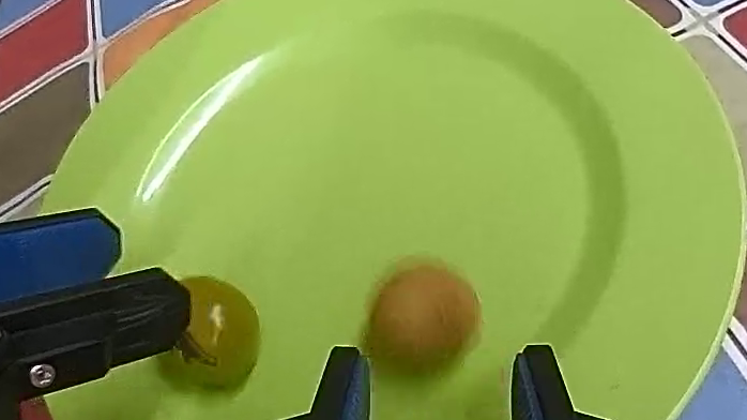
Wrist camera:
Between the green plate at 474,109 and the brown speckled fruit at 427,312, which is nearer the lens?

It's the brown speckled fruit.

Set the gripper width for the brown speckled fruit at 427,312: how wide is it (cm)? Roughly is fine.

3 centimeters or so.

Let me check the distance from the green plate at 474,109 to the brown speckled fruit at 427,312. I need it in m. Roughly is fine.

Close to 0.08 meters.

